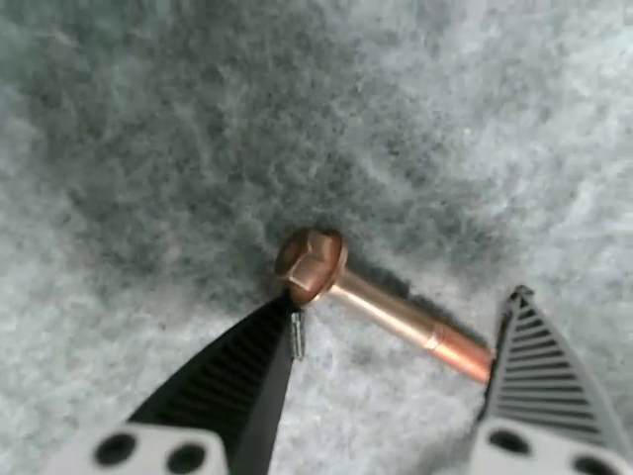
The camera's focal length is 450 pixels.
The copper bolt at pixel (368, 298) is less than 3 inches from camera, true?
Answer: No
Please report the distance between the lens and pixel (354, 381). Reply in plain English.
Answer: The estimated depth of pixel (354, 381) from the camera is 5.1 inches.
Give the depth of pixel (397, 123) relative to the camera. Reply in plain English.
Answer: The z-distance from the camera to pixel (397, 123) is 4.3 inches.
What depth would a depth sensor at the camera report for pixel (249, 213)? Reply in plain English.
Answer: Measured from the camera, pixel (249, 213) is 4.3 inches away.
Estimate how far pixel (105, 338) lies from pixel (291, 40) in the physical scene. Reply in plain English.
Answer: The segment joining pixel (291, 40) and pixel (105, 338) has a length of 3.3 inches.
